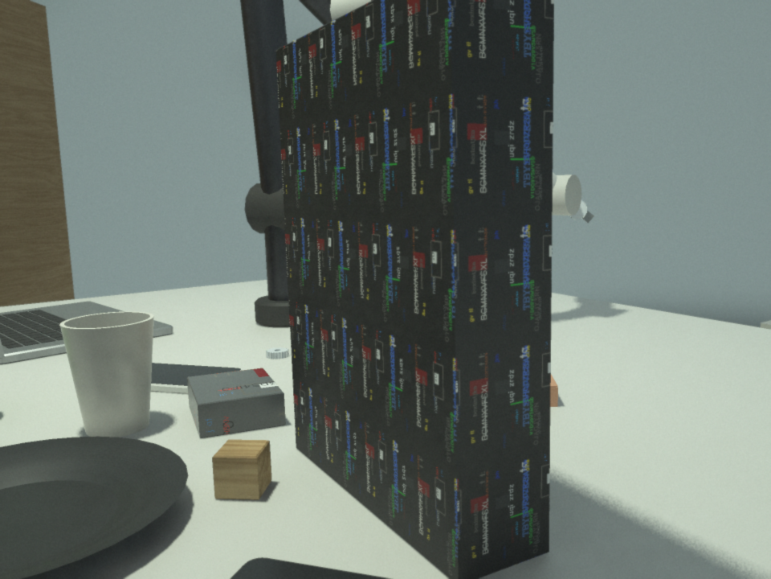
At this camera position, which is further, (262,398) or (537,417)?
(262,398)

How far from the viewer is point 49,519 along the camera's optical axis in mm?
411

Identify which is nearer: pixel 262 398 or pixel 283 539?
pixel 283 539

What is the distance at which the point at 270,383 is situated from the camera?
59.3 centimetres

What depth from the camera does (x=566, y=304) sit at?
108.3 centimetres

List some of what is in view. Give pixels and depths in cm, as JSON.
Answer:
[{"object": "block", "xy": [242, 470], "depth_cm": 43.5}, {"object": "box", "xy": [235, 402], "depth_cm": 55.4}]

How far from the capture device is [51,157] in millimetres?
5279

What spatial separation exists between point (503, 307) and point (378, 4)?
6.53 inches

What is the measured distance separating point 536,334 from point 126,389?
0.356 meters

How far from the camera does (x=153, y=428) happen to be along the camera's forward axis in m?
0.575

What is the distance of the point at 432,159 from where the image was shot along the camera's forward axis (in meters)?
0.320

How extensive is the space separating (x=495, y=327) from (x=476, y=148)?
0.279 ft

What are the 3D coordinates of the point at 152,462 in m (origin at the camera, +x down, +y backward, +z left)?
(0.117, -0.465, 0.158)

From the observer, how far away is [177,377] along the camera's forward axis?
27.43 inches

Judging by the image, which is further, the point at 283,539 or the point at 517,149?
the point at 283,539

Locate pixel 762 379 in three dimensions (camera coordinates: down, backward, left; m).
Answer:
(0.087, -0.661, -0.363)

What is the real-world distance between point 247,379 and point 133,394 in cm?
9.8

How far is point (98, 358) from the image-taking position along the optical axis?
21.14 inches
